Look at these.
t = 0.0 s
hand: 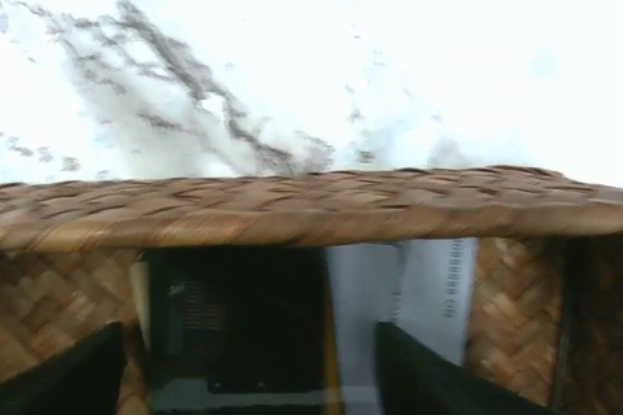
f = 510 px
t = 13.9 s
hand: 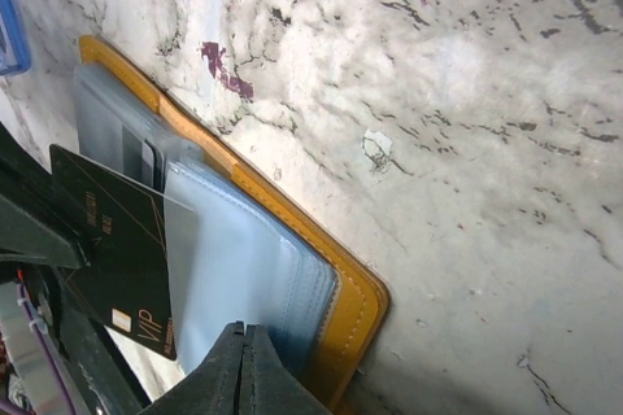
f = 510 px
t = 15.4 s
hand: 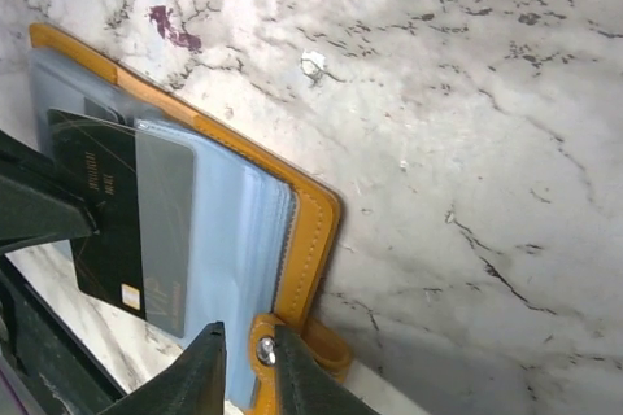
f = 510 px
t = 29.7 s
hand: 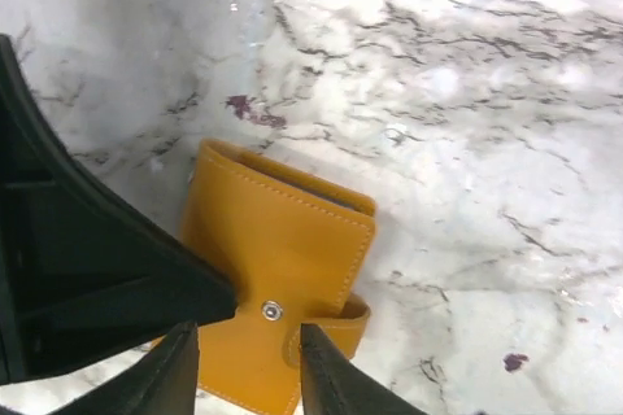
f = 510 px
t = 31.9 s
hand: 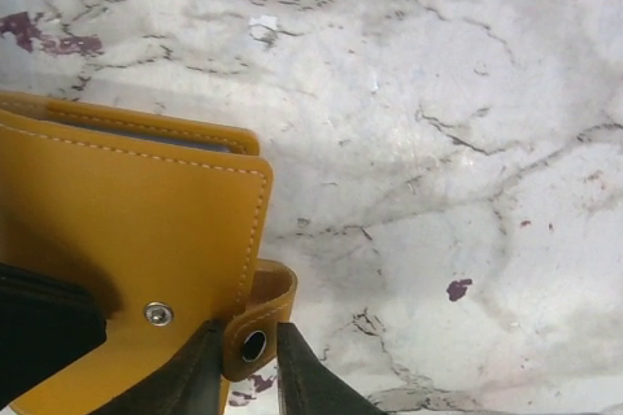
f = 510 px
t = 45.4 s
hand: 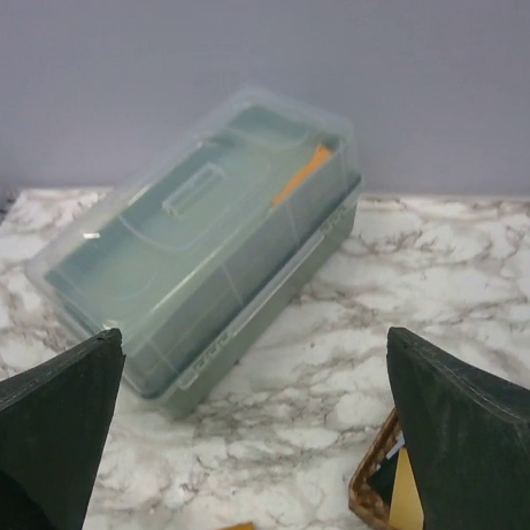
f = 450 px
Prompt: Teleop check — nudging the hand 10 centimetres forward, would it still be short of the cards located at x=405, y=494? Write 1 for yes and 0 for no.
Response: 0

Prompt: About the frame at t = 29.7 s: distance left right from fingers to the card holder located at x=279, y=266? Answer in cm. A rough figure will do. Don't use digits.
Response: Right one centimetre.

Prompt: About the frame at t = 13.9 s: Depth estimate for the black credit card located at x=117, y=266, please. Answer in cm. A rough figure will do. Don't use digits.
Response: Nineteen centimetres.

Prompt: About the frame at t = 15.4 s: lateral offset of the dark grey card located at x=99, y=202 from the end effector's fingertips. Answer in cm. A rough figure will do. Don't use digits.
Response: Left six centimetres.

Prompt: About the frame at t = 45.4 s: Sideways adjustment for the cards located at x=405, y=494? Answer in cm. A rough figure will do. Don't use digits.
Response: Right sixteen centimetres.

